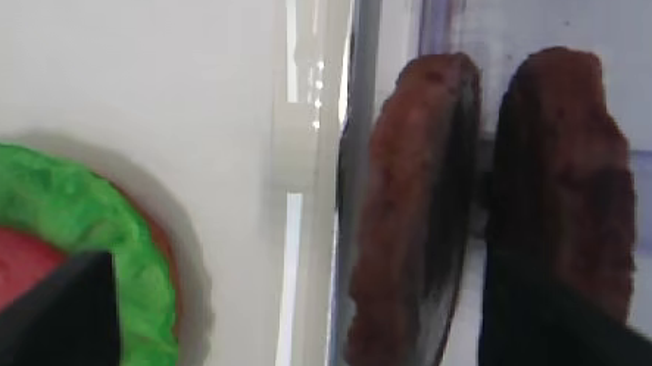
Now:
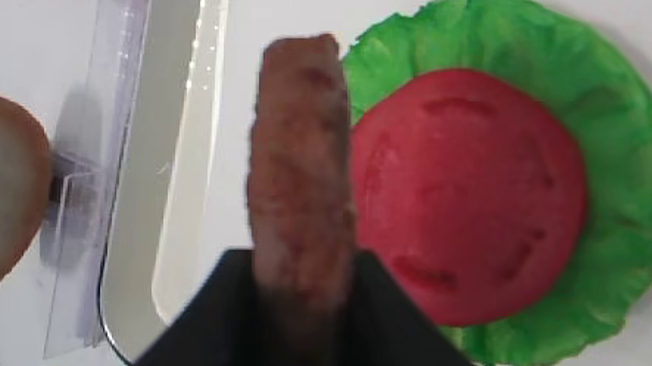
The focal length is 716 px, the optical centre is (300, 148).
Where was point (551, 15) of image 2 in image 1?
[43, 158]
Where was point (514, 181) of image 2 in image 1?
hidden
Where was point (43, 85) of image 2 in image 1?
out of view
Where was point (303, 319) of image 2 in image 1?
moved
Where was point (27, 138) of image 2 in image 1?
out of view
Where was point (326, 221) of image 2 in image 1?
moved
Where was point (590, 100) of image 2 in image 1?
[93, 235]
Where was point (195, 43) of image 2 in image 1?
out of view
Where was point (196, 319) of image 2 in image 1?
on the gripper
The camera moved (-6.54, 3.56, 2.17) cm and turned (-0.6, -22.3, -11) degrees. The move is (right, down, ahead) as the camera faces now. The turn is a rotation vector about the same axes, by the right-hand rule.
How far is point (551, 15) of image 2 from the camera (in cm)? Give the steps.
Same point in image 1: (43, 158)
Lens distortion: small
Without the rotation = (43, 158) rotated by (0.6, 22.3, 11) degrees = (334, 130)
Shift in x = 334 - 551 = -217 px
Pixels from centre = 334 - 300 = 34 px
Depth = (focal length × move right - pixels from centre × move ahead) / shift = (716 × (-6.54) - 34 × 2.17) / (-217) = (-4682.64 - 73.78) / (-217) = -4756.42 / (-217) = 21.9 cm
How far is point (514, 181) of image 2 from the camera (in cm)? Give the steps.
Same point in image 1: hidden, so can't triangulate
Estimated depth ≈ 22.1 cm
